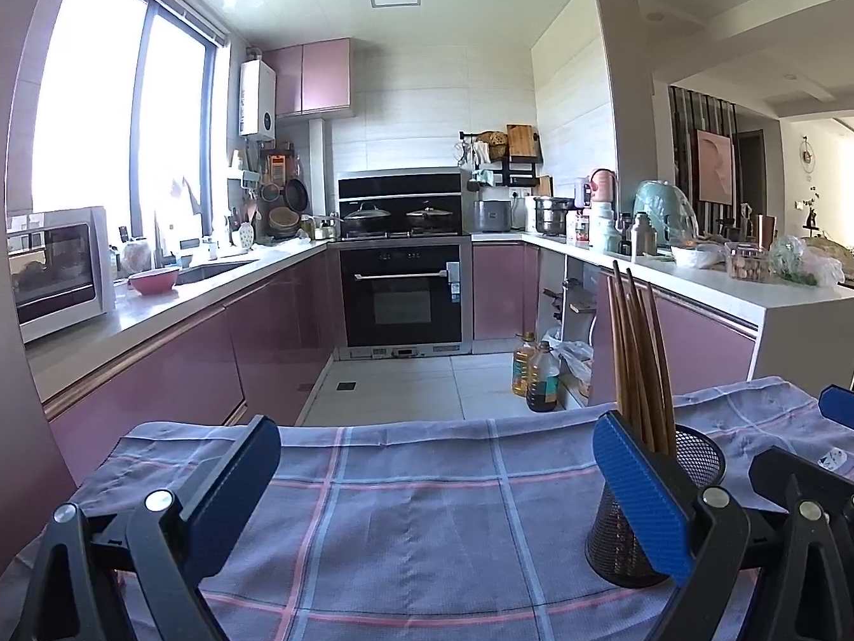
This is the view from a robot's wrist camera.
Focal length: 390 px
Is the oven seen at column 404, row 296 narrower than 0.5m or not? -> no
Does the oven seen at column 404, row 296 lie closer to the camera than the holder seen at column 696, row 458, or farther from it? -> farther
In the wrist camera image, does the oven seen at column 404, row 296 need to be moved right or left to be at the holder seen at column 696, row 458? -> right
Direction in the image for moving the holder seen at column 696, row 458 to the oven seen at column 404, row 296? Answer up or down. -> up
